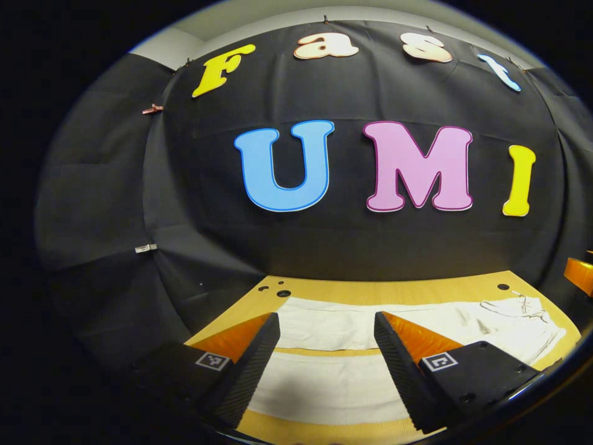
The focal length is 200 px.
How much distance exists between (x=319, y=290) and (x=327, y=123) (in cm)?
64.6

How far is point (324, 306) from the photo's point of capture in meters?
0.56

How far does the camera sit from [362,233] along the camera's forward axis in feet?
2.01

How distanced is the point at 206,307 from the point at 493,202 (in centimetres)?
126.6

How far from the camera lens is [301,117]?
1.769ft

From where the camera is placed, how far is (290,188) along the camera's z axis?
61.7 centimetres

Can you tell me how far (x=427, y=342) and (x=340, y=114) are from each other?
0.62 m

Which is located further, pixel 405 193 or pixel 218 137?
pixel 218 137

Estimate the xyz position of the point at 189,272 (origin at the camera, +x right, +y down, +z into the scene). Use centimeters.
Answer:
(-48.9, 24.3, 77.0)

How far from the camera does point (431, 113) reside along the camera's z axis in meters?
0.41

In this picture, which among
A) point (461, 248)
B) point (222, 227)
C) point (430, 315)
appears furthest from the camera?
point (222, 227)

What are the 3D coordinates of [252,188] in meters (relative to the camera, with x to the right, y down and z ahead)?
(-0.148, -0.129, 0.644)

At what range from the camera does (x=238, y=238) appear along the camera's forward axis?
0.77 m

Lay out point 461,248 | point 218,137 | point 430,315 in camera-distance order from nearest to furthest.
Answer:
point 430,315
point 461,248
point 218,137

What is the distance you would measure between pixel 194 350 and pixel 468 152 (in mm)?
742

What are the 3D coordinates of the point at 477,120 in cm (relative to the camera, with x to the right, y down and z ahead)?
(55.2, -38.6, 34.2)

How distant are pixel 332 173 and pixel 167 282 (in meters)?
0.85

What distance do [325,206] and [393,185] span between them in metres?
0.22

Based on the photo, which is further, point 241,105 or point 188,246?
point 188,246

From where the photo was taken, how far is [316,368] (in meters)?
0.32

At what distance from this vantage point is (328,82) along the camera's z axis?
0.48 metres

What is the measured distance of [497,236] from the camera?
1.449 feet

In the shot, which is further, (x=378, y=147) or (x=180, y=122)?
(x=180, y=122)
